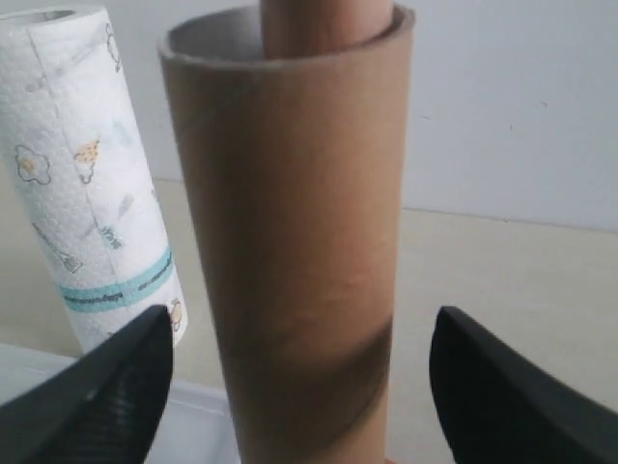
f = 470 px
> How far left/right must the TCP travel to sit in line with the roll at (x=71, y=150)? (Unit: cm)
left 13.5 cm
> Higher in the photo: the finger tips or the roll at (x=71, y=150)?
the roll at (x=71, y=150)
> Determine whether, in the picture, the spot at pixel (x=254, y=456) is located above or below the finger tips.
below
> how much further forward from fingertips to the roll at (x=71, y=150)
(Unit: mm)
174 mm
